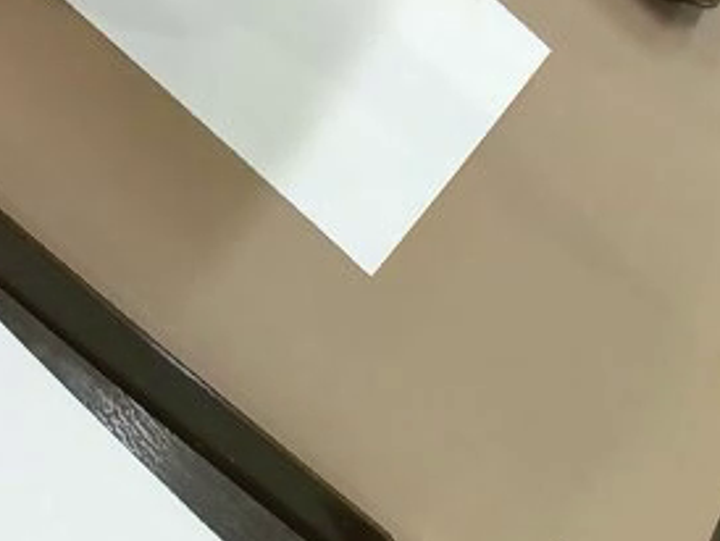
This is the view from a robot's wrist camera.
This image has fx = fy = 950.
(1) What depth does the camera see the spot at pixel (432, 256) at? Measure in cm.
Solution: 49.6cm.
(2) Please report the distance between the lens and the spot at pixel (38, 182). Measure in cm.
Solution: 41.7cm.
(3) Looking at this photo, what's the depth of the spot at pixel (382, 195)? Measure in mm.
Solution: 495mm.
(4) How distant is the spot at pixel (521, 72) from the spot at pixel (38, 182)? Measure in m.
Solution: 0.300m.
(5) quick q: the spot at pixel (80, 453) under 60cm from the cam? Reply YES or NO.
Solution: YES.
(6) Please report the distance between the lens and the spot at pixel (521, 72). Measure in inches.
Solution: 22.4in.
